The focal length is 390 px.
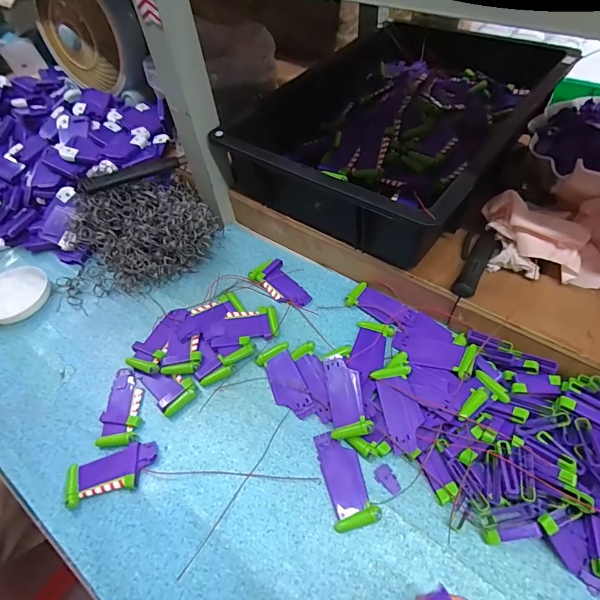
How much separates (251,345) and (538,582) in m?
0.34

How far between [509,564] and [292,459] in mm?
206

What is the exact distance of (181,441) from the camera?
0.42 metres

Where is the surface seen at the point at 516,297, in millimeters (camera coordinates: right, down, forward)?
(232, -3, 419)

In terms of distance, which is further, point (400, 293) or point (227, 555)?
point (400, 293)

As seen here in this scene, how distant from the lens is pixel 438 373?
0.41 m

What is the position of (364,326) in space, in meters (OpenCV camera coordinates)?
(0.079, 0.033, 0.479)

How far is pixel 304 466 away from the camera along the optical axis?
39.2 centimetres

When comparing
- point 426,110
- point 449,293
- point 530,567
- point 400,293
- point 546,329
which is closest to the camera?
point 530,567

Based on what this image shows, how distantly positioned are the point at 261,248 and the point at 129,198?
0.638 feet

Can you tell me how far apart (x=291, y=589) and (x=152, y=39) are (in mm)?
547

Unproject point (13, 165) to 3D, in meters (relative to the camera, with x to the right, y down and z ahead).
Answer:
(-0.494, -0.233, 0.675)

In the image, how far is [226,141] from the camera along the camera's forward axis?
1.596 feet

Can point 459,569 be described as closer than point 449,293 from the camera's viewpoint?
Yes

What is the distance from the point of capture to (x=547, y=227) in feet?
1.35

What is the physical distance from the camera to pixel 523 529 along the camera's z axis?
332 mm

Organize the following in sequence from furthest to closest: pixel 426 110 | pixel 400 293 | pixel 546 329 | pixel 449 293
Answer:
pixel 426 110, pixel 400 293, pixel 449 293, pixel 546 329

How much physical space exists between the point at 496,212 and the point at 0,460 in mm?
608

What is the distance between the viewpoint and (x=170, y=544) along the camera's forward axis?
0.36 meters

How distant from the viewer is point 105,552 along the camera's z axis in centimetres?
36.0

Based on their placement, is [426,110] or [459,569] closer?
[459,569]

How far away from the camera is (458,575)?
1.081 feet

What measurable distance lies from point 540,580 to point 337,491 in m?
0.18
